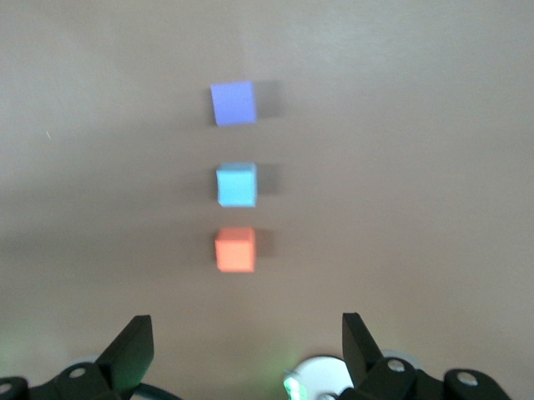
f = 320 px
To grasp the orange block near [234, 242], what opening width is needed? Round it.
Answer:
3 in
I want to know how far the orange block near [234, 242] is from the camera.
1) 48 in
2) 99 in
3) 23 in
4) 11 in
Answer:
3) 23 in
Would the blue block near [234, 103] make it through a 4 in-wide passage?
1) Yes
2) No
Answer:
1) Yes
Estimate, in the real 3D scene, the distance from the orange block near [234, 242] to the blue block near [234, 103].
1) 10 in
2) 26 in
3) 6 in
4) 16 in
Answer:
1) 10 in
